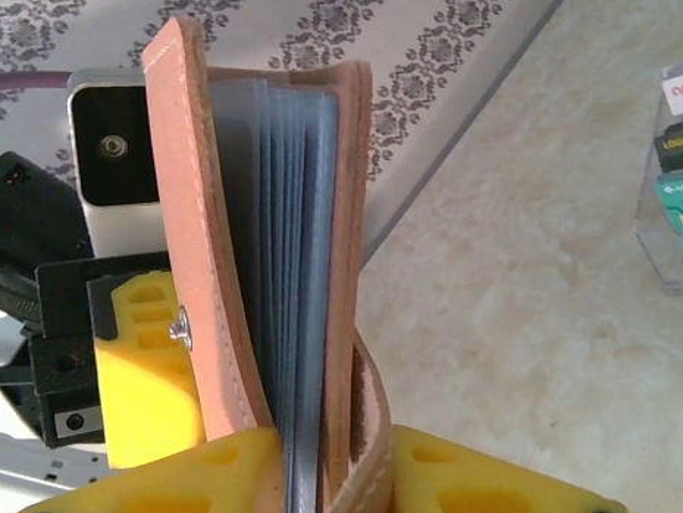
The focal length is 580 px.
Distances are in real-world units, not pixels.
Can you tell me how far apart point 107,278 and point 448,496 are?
0.453ft

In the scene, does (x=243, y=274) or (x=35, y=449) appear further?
(x=35, y=449)

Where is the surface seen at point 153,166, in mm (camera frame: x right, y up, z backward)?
(-64, 30, -192)

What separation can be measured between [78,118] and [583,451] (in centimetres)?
32.4

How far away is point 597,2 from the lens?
636 millimetres

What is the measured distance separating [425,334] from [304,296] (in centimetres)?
45.9

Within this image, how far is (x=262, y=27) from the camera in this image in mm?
682

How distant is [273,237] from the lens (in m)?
0.095

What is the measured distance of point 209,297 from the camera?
0.102 meters

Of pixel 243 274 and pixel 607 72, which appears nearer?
pixel 243 274

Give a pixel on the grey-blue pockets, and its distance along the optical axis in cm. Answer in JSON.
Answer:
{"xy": [293, 259], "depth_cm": 9.5}

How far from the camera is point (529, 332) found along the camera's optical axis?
1.436ft

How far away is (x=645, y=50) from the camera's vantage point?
1.692 feet

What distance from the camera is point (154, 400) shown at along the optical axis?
13.6cm

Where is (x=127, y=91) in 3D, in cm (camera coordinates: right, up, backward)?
(-6.7, 5.2, -17.7)

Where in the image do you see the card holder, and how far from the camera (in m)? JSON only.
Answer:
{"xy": [184, 215], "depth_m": 0.105}

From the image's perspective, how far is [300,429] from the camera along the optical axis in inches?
3.91

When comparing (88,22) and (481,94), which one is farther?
(481,94)

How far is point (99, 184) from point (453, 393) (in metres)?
0.351
